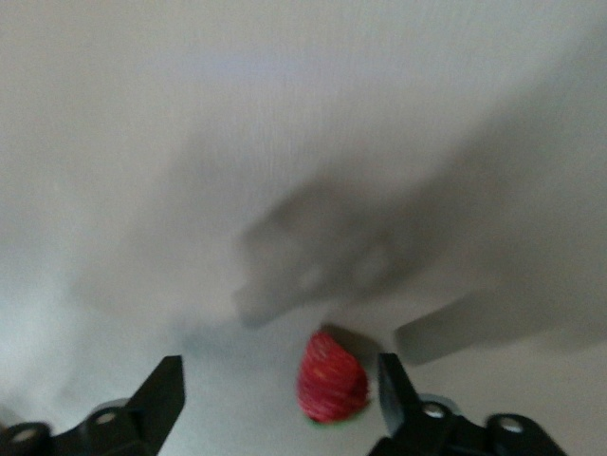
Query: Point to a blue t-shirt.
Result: The camera can't see the blue t-shirt from here.
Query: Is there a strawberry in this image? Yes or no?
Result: yes
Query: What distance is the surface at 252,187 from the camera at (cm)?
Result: 15.1 centimeters
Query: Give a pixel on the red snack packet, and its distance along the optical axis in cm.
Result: I can't tell, because I don't see any red snack packet.
